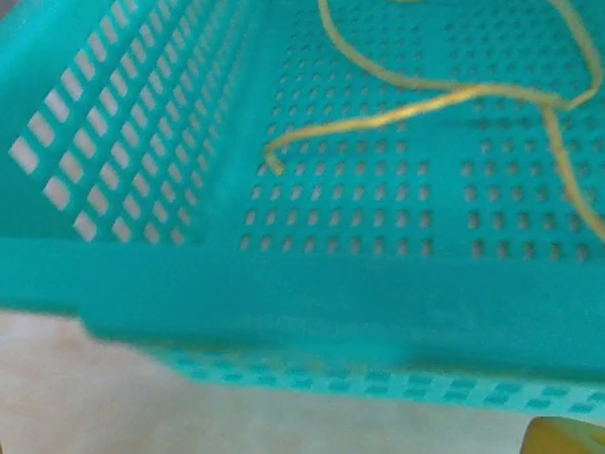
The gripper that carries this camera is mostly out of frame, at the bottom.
Q: How far past the fingertips, in the pointing direction, is the teal basket @ (x=82, y=177) (cm)? A rough figure will do. Leave out the unit.
A: 8
Q: Which direction and how far sideways to align the fingertips with the teal basket @ (x=82, y=177) (cm)? A rough figure will do. Leave out the unit. Use signs: + is right.
A: -5
